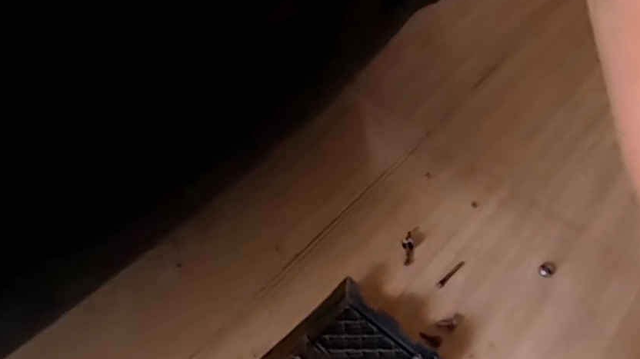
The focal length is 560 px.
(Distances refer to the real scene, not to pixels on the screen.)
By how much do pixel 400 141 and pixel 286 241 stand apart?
26.6cm

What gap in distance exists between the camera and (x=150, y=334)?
2.243ft

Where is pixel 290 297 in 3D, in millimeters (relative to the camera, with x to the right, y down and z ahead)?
(-40, 157, 747)

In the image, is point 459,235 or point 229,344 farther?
point 459,235

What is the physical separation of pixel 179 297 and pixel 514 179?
580mm

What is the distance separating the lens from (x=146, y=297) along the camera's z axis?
2.307 ft

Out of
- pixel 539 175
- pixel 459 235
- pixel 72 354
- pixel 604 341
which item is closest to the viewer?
pixel 72 354

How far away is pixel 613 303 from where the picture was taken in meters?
0.722

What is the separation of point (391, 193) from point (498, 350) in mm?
272

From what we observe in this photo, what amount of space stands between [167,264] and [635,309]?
59.8 centimetres

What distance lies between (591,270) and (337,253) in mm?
347

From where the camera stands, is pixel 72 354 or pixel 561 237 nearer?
pixel 72 354

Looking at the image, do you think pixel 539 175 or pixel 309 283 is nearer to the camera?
pixel 309 283

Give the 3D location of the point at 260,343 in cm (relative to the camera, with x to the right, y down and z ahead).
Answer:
(-7.5, 20.7, 70.6)

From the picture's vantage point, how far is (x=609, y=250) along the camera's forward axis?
2.479 ft

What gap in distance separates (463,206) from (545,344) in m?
0.227

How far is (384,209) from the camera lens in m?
0.845

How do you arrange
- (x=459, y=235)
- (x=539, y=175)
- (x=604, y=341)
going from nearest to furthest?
(x=604, y=341), (x=459, y=235), (x=539, y=175)

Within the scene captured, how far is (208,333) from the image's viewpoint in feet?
2.308

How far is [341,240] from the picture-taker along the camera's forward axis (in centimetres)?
81.3

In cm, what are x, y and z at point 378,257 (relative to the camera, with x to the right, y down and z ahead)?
(8.1, 11.0, 78.5)

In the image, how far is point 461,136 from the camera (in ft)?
3.145

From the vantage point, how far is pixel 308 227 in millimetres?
818
